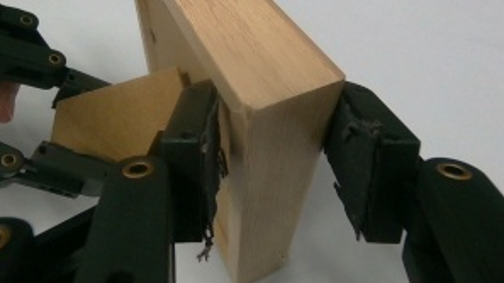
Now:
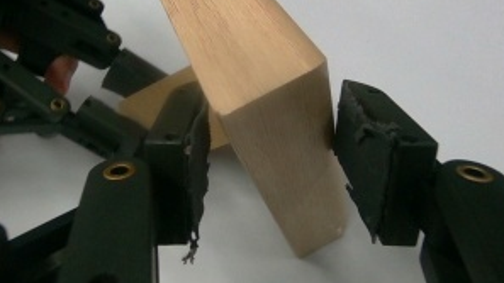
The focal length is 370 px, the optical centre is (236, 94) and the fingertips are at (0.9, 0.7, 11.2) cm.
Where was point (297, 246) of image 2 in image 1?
[243, 275]
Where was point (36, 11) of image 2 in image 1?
out of view
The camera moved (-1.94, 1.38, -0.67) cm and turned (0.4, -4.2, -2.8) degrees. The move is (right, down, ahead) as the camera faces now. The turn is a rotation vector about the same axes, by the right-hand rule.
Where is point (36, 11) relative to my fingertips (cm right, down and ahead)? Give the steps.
Same point in image 1: out of view, so can't triangulate
Depth by eye ≈ 17.1 cm
Right of the camera = (x − centre x) × depth ÷ focal length = (36 − 236) × 17.1 ÷ 370 = -9.2 cm
Down from the camera = (y − centre y) × depth ÷ focal length = (11 − 94) × 17.1 ÷ 370 = -3.8 cm
Offset = (right, down, depth) − fingertips = (-9.2, -3.8, 17.1) − (0.9, 0.7, 11.2) = (-10.1, -4.5, 5.9) cm
Between the fingers? no
